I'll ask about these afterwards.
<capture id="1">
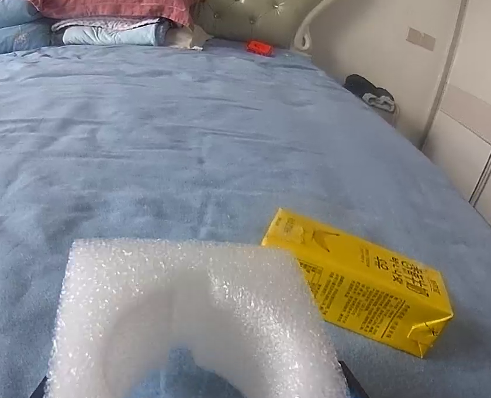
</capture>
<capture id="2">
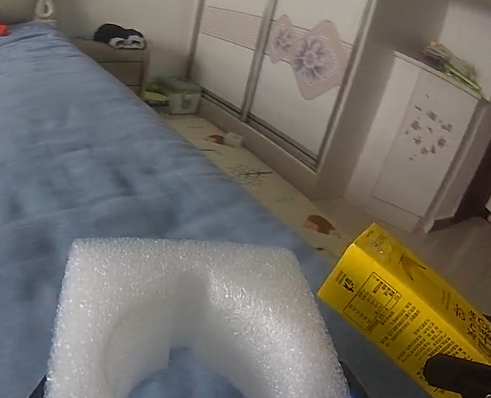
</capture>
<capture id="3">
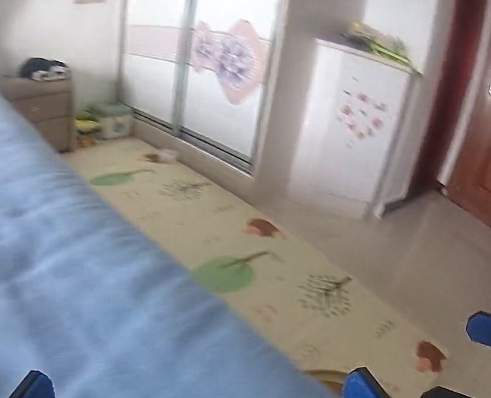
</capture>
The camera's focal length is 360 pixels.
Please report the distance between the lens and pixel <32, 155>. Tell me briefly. In camera coordinates, pixel <32, 155> has a depth of 17.1in.
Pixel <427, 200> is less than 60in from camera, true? no
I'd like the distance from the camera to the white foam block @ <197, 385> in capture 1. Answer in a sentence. The depth at the white foam block @ <197, 385> in capture 1 is 5.9in.
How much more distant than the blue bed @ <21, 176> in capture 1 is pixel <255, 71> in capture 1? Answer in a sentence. The camera's distance to pixel <255, 71> in capture 1 is greater than its distance to the blue bed @ <21, 176> in capture 1 by 28.8in.
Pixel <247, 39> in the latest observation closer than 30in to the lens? no
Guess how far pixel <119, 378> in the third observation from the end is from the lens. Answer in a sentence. The range from the camera to pixel <119, 378> in the third observation from the end is 3.2in.
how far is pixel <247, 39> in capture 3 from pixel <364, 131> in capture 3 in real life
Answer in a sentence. From pixel <364, 131> in capture 3 to pixel <247, 39> in capture 3 it is 23.8in.
